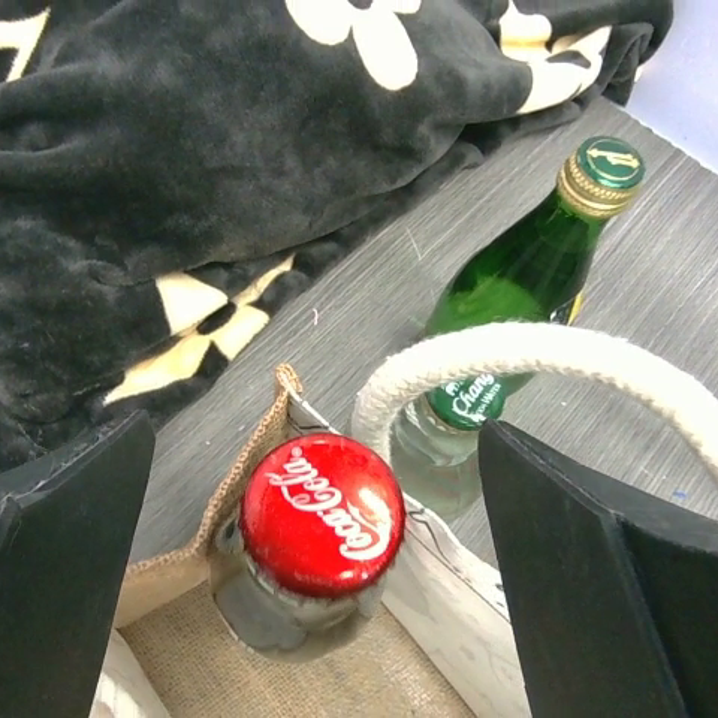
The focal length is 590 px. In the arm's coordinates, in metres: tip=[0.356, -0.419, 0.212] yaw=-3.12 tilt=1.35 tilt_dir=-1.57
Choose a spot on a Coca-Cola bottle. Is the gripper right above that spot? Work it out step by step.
Coca-Cola bottle: at (301, 557)
Where the gripper would land: (291, 550)
Gap right in the picture: about -0.005 m
Gap up in the picture: about -0.039 m
Picture right, in the arm's axes = (cos(yaw), sin(yaw)) = (cos(-3.12), sin(-3.12)) = (-1.000, -0.022)
Picture up, in the arm's axes = (-sin(yaw), cos(yaw)) = (0.022, -1.000)
Move = gap right * picture right + gap up * picture up = -0.005 * (-1.000, -0.022) + (-0.039) * (0.022, -1.000) = (0.004, 0.039) m
Goal = tip + move = (0.356, -0.419) + (0.004, 0.039) = (0.360, -0.380) m
Length of the move = sqrt(0.004^2 + 0.039^2) = 0.039 m
Lined up (within 0.02 m)? 0.039 >= 0.02, so no
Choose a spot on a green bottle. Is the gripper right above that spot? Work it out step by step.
Green bottle: at (524, 277)
Where the gripper would land: (291, 550)
Gap right in the picture: about 0.094 m
Gap up in the picture: about 0.095 m
Picture right, in the arm's axes = (cos(yaw), sin(yaw)) = (cos(-3.12), sin(-3.12)) = (-1.000, -0.022)
Picture up, in the arm's axes = (-sin(yaw), cos(yaw)) = (0.022, -1.000)
Move = gap right * picture right + gap up * picture up = 0.094 * (-1.000, -0.022) + 0.095 * (0.022, -1.000) = (-0.092, -0.097) m
Goal = tip + move = (0.356, -0.419) + (-0.092, -0.097) = (0.264, -0.516) m
Length of the move = sqrt((-0.092)^2 + (-0.097)^2) = 0.134 m
Lined up (within 0.02 m)? 0.134 >= 0.02, so no
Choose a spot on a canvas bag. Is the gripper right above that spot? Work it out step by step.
Canvas bag: at (175, 658)
Where the gripper would land: (291, 550)
Gap right in the picture: about -0.057 m
Gap up in the picture: about -0.054 m
Picture right, in the arm's axes = (cos(yaw), sin(yaw)) = (cos(-3.12), sin(-3.12)) = (-1.000, -0.022)
Picture up, in the arm's axes = (-sin(yaw), cos(yaw)) = (0.022, -1.000)
Move = gap right * picture right + gap up * picture up = -0.057 * (-1.000, -0.022) + (-0.054) * (0.022, -1.000) = (0.056, 0.055) m
Goal = tip + move = (0.356, -0.419) + (0.056, 0.055) = (0.412, -0.364) m
Length of the move = sqrt(0.056^2 + 0.055^2) = 0.078 m
Lined up (within 0.02 m)? 0.078 >= 0.02, so no
